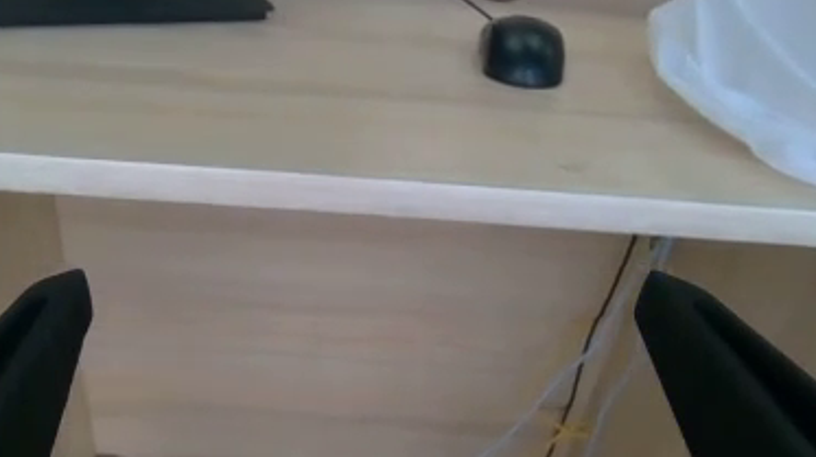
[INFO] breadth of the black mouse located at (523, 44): 5.1 cm
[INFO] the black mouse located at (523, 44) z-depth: 43.8 cm
